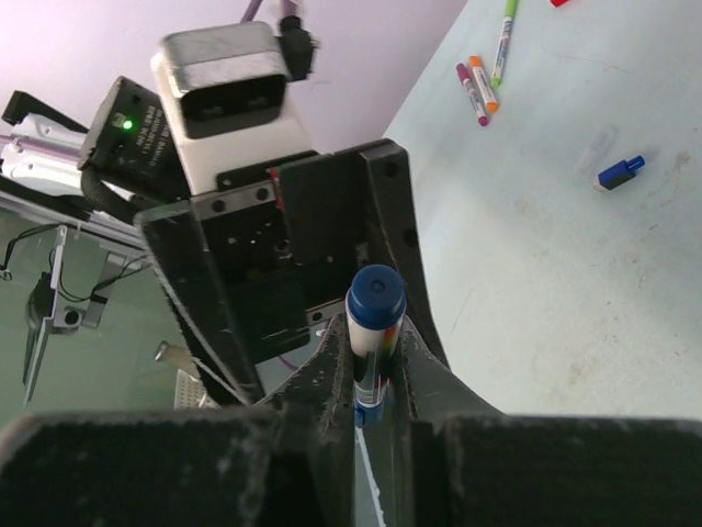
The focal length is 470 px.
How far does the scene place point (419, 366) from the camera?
9.6 cm

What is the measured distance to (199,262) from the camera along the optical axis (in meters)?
0.19

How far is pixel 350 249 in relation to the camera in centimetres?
23.2

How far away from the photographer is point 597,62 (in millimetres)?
428

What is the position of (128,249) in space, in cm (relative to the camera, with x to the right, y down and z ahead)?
(-41.3, -2.5, 90.1)

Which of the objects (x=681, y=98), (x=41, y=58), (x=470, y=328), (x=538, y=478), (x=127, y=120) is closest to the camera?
(x=538, y=478)

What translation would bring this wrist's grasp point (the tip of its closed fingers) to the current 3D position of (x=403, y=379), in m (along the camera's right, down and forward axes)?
(0.003, 0.004, -0.059)

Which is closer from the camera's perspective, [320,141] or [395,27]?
[395,27]

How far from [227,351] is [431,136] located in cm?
53.6

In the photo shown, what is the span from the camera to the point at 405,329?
4.79 inches

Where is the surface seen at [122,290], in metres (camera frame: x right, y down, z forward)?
(-0.462, 0.055, 0.978)

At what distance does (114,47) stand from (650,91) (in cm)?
72.5

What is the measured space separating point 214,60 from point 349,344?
0.380 feet

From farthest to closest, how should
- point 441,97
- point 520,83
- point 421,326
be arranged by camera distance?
point 441,97, point 520,83, point 421,326

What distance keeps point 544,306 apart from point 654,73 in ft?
0.69

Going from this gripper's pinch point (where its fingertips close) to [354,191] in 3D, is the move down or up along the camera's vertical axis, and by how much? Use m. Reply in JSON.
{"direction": "up", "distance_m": 0.051}

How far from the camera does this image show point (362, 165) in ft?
0.70

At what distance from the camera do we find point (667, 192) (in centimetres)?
32.5

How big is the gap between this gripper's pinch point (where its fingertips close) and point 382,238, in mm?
72

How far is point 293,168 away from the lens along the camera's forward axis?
0.661 ft

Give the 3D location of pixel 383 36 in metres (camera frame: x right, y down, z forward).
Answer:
(0.054, -0.376, 0.780)

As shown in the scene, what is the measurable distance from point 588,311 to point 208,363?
0.912ft

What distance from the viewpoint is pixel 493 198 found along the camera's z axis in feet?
1.62

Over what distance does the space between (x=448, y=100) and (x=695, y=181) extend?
0.39 meters

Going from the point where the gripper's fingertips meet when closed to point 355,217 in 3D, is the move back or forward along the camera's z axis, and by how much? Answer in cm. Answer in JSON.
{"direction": "forward", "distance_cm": 7.6}

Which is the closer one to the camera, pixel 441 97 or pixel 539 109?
pixel 539 109

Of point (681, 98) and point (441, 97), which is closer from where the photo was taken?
point (681, 98)
